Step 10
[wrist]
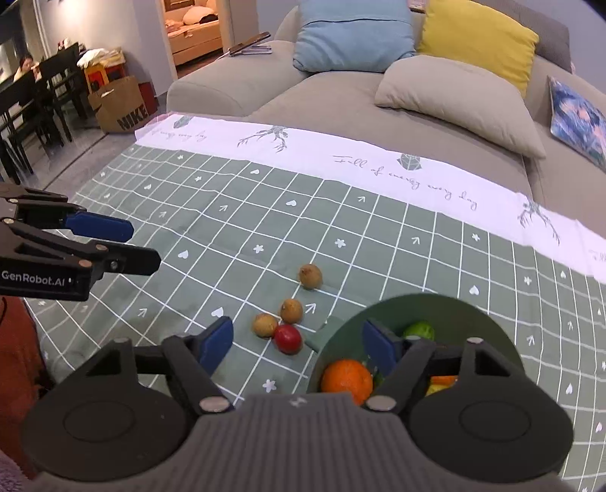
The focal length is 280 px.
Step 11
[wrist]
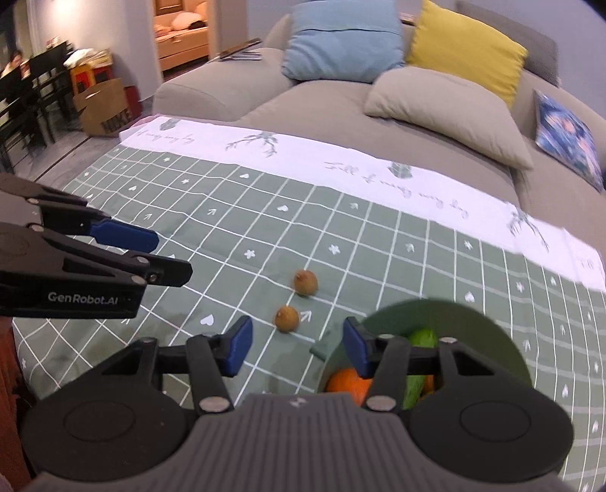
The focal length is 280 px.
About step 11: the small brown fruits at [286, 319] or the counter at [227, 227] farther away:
the counter
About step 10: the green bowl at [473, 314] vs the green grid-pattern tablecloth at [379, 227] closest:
the green bowl
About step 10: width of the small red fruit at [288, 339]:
0.033 m
